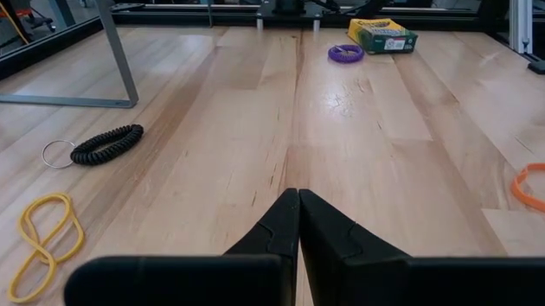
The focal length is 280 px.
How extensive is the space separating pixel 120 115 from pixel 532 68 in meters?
0.525

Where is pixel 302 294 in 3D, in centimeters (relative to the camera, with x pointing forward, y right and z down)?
(15.0, 1.6, 7.6)

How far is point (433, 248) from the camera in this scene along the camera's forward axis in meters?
0.169

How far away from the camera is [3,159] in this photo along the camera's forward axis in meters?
0.243

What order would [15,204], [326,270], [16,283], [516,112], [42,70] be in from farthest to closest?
[42,70], [516,112], [15,204], [16,283], [326,270]

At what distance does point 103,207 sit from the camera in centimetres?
19.9

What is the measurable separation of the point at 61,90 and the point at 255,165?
0.285 metres

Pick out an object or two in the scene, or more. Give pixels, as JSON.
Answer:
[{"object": "yellow band", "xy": [40, 239]}, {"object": "black coiled band", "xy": [105, 144]}]

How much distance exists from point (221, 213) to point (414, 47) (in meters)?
0.424

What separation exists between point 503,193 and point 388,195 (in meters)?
0.086

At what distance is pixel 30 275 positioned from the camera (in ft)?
0.525

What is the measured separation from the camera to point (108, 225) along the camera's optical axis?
187 mm

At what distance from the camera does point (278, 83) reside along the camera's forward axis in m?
0.350

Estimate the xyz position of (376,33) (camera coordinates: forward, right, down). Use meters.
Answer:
(0.419, 0.156, -0.180)

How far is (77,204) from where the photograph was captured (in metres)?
0.201

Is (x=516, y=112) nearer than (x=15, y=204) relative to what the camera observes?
No

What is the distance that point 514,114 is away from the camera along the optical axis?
28.9cm

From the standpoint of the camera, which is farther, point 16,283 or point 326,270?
point 16,283
